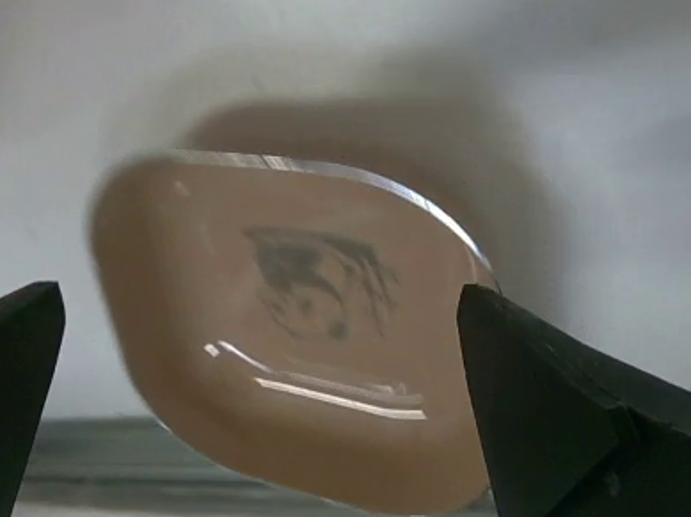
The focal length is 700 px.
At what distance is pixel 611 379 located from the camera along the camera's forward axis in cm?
9.7

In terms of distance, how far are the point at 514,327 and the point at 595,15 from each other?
0.093m

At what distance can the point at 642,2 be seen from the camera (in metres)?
0.166

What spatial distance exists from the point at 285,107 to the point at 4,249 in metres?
0.170

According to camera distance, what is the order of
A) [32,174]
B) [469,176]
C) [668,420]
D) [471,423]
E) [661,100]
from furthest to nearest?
1. [32,174]
2. [471,423]
3. [469,176]
4. [661,100]
5. [668,420]

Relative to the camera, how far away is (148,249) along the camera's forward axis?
25.8 centimetres

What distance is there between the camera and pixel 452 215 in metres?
0.217

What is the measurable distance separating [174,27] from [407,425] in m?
0.163

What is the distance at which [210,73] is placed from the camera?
218 millimetres

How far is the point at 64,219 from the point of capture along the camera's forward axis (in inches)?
11.05

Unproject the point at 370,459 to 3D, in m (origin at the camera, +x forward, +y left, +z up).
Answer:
(0.268, -0.009, -0.075)

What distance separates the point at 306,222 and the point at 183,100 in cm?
5.8

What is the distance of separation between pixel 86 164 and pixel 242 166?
0.235ft

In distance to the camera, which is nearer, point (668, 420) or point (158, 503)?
point (668, 420)

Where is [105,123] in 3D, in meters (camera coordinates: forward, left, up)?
(0.244, 0.087, 0.049)

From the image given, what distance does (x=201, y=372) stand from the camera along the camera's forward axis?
28.6cm

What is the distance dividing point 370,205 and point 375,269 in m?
0.025

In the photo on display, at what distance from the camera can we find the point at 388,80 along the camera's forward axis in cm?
19.9

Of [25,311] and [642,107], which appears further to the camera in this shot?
[642,107]

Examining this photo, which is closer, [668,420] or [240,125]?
[668,420]

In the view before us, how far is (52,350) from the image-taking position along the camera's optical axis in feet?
0.462

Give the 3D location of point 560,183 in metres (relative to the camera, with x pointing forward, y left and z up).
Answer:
(0.200, -0.060, 0.021)

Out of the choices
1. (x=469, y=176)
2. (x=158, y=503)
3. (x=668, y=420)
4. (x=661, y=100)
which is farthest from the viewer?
(x=158, y=503)
